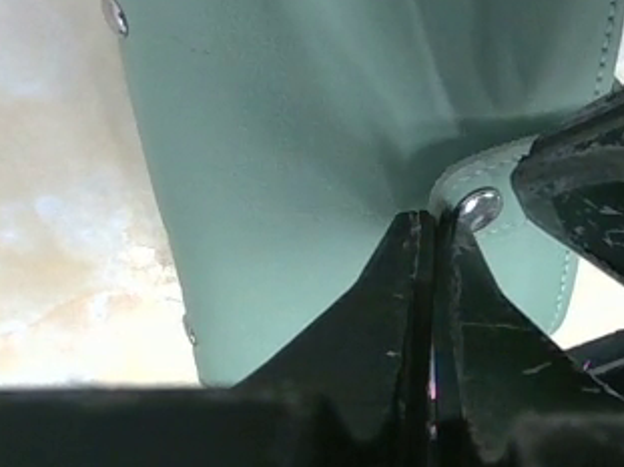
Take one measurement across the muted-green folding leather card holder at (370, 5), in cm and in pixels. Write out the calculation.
Physical size ≈ 7.6 cm
Opposite edges: (143, 142), (612, 63)
Size in pixels = √((612 - 143)² + (142 - 63)²) = 476 px
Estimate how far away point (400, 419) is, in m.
0.069
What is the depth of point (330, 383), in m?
0.080
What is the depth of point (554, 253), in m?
0.167
